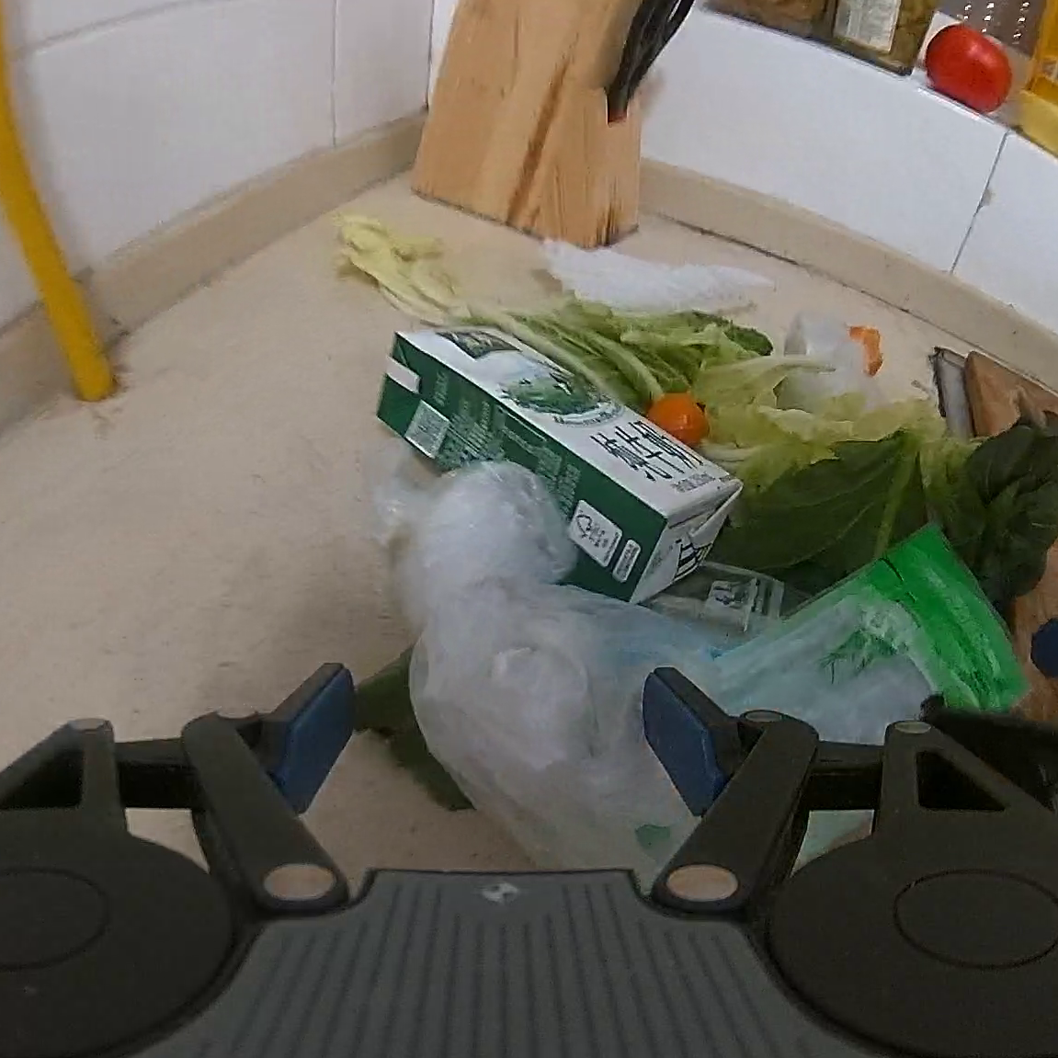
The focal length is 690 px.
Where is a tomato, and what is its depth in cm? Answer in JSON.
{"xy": [679, 415], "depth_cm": 25.1}
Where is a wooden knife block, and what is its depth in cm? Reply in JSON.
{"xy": [521, 145], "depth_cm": 38.9}
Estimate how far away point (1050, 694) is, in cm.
19.6
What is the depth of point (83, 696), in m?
0.192
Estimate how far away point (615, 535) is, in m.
0.202
